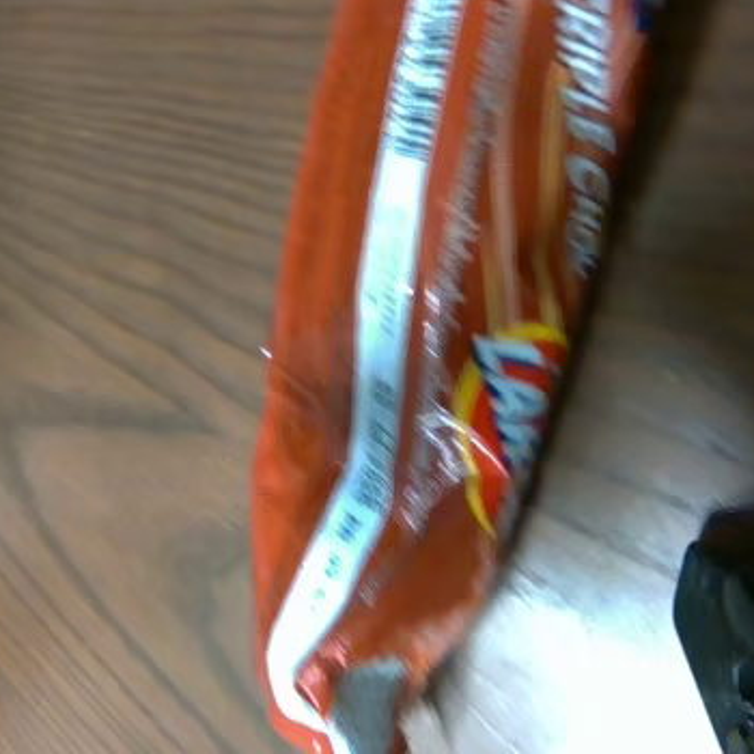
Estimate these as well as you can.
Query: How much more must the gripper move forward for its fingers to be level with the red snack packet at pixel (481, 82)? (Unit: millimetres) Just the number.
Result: 25
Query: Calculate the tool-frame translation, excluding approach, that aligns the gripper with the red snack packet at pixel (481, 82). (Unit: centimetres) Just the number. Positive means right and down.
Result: 2.1, -6.7
